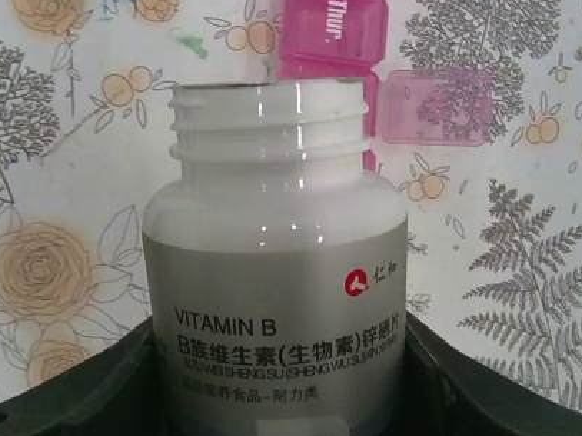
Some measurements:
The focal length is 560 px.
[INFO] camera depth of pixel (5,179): 21.5 centimetres
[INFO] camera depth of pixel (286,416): 9.4 centimetres
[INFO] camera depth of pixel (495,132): 24.6 centimetres
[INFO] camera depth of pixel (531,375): 25.1 centimetres
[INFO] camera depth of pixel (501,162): 24.6 centimetres
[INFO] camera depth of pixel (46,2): 21.6 centimetres
